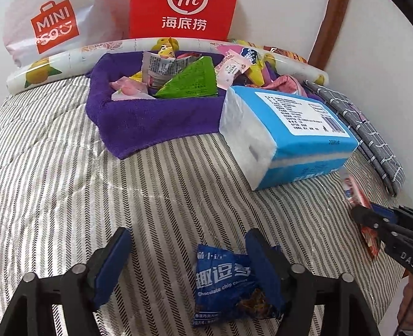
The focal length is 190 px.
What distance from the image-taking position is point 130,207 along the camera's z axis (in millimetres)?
130

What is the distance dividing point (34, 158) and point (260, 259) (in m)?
0.221

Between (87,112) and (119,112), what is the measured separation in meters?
0.035

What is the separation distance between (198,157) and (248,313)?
13.8 cm

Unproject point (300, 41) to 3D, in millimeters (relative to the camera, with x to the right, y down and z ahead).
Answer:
(376, -493, 545)

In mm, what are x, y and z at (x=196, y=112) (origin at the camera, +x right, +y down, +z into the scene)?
(-9, -56, 185)

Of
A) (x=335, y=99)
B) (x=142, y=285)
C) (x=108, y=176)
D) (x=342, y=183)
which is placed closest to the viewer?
(x=142, y=285)

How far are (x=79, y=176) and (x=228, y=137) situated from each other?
0.147m

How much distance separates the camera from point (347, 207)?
0.591ft

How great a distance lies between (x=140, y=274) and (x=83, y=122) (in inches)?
7.14

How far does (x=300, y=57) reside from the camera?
534 mm

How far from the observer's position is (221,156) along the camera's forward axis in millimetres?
187

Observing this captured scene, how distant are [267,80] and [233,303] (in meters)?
0.352

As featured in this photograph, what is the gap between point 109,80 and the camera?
0.197 metres

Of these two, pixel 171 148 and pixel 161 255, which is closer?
pixel 161 255

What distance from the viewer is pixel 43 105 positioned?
0.644 feet

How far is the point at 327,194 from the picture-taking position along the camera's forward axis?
18.2 cm

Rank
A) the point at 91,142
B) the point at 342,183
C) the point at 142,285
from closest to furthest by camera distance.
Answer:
the point at 142,285 < the point at 91,142 < the point at 342,183

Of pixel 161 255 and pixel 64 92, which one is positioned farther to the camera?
pixel 64 92

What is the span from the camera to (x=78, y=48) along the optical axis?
233 mm

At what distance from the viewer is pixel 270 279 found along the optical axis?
7.2 cm

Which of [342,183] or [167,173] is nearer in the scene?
[167,173]

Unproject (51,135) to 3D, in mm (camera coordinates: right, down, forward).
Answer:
(-176, -42, 162)
